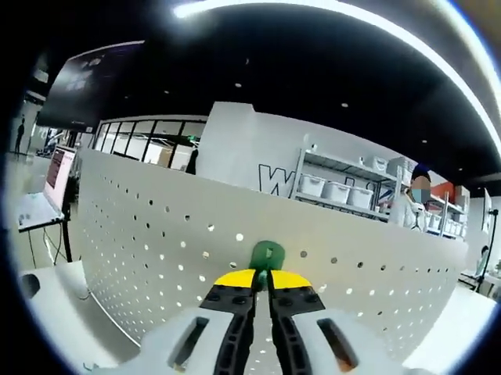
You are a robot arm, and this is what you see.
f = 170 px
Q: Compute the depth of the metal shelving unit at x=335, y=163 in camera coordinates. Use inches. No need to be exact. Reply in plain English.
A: Close to 85 in.
